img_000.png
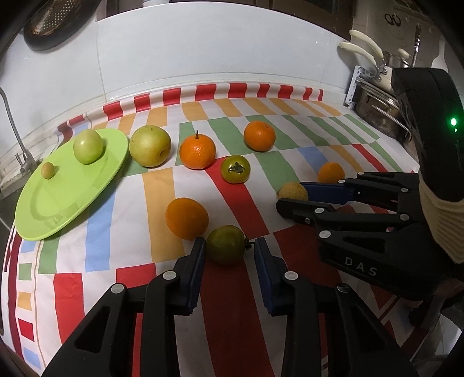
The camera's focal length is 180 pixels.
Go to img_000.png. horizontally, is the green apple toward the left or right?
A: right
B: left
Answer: B
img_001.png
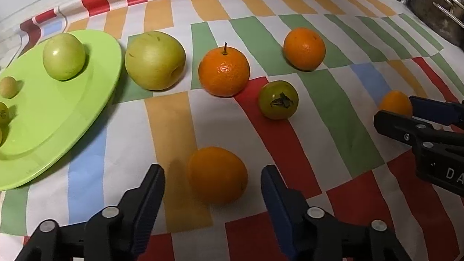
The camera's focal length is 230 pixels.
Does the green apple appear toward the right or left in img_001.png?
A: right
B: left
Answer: B
